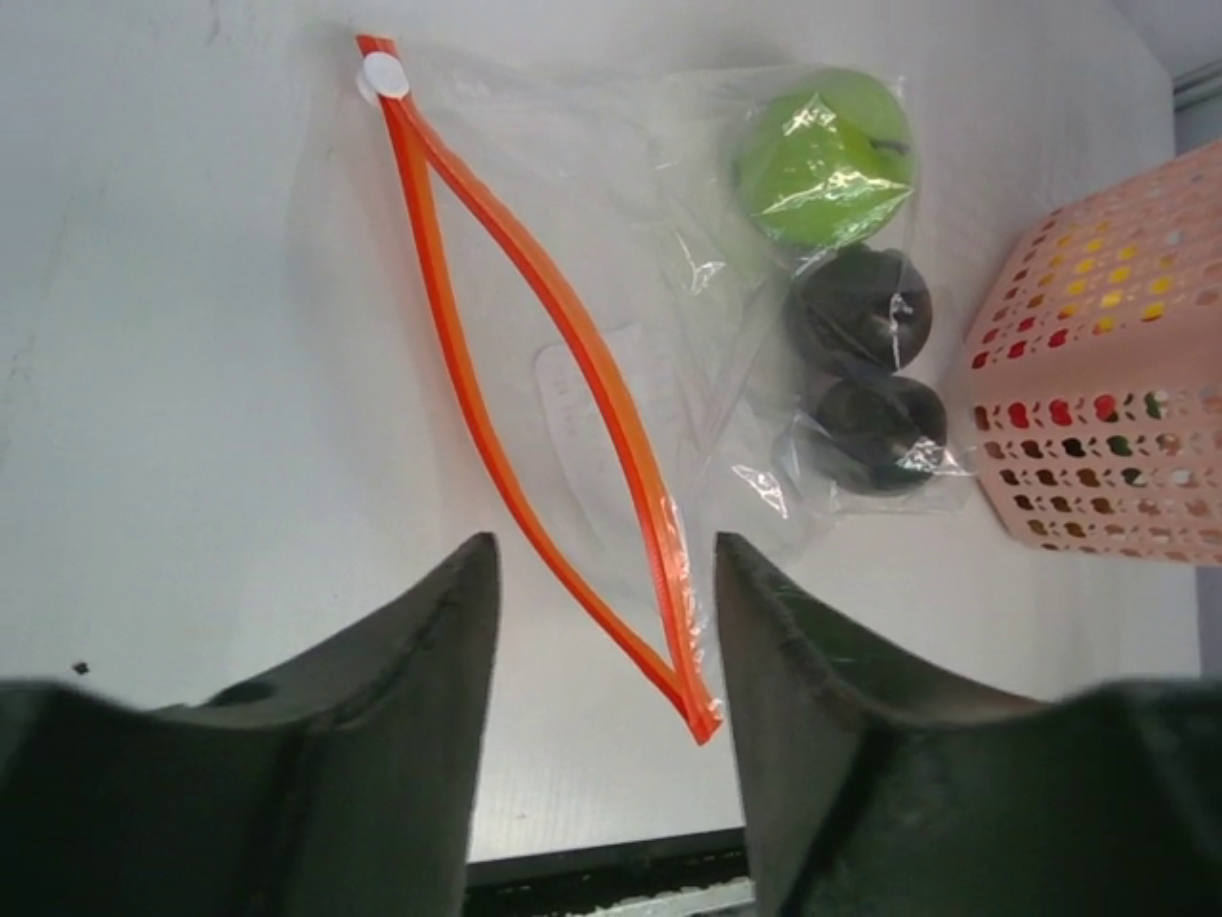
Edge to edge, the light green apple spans 3.2 inches.
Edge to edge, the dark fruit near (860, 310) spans 2.6 inches.
